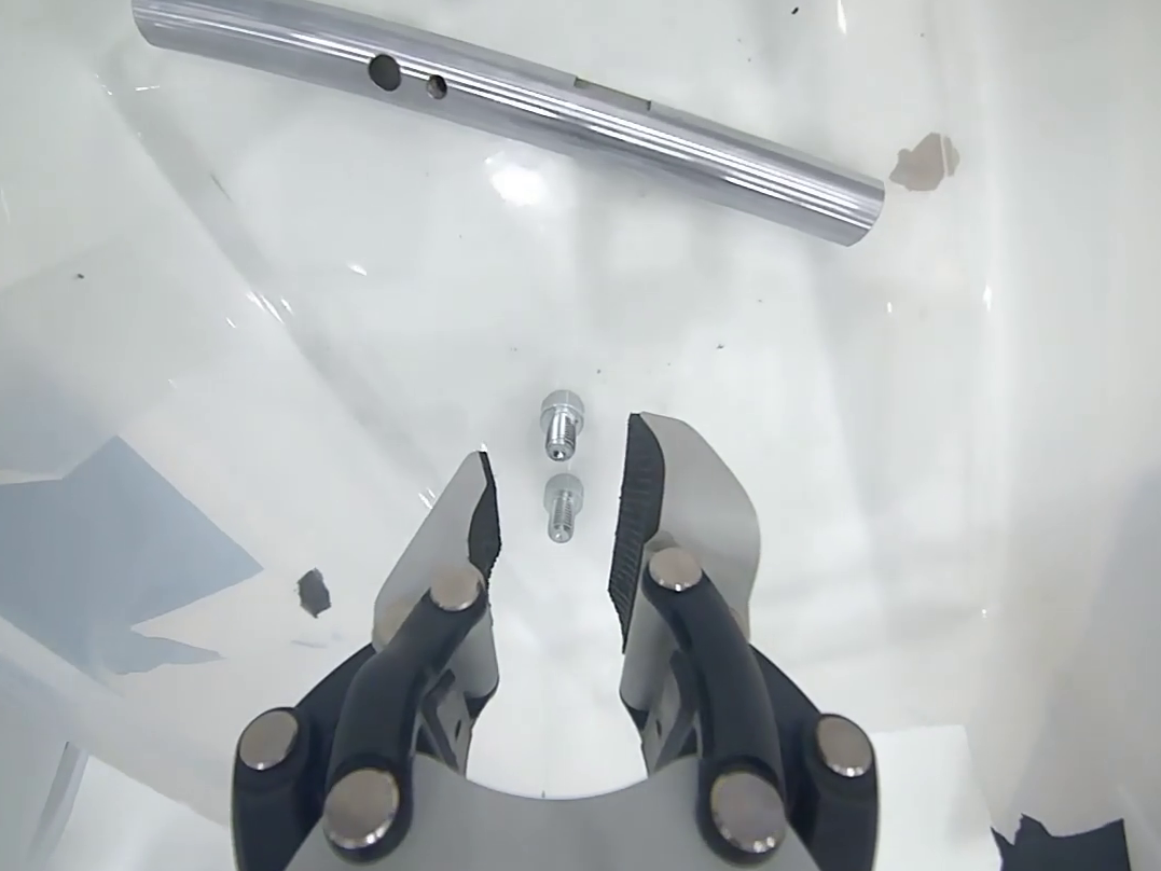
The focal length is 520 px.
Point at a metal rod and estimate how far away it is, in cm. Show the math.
Location: (276, 33)
Edge pixels: (497, 133), (518, 59)
Apparent size = sqrt((518 - 497)^2 + (133 - 59)^2) = 77 px
Actual size: about 1.5 cm
Depth = focal length * actual size / apparent size = 520 * 1.5 / 77 = 10.1 cm
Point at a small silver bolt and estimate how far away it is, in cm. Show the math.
Location: (564, 413)
Edge pixels: (562, 389), (562, 461)
Apparent size = 461 - 389 = 72 px
Actual size: about 2.1 cm
Depth = focal length * actual size / apparent size = 520 * 2.1 / 72 = 15.2 cm
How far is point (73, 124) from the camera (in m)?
0.116
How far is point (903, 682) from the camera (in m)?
0.231
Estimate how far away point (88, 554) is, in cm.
20.9
